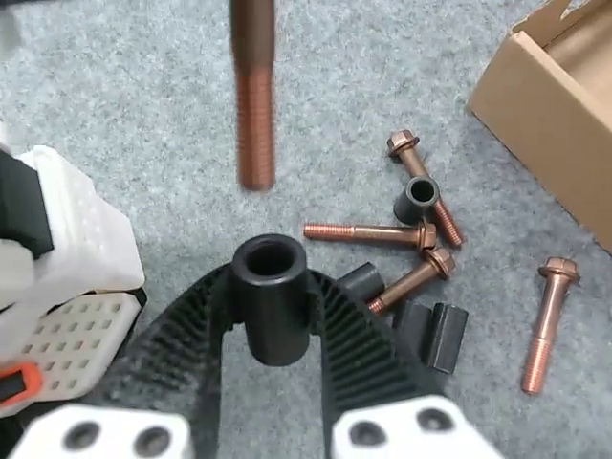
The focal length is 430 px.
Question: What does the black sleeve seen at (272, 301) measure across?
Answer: 2.2 cm

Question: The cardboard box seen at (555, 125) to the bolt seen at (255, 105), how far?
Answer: 18.1 cm

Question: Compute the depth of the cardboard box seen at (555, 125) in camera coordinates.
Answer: 22.0 cm

